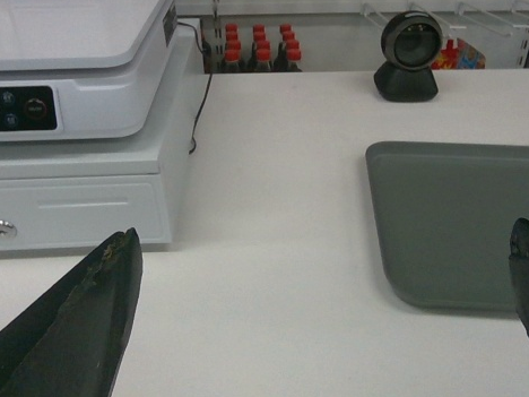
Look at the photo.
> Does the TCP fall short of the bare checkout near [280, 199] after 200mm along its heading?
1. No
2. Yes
2. Yes
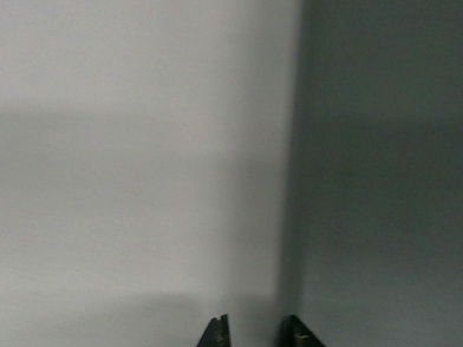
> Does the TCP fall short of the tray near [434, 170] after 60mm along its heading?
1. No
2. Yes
1. No
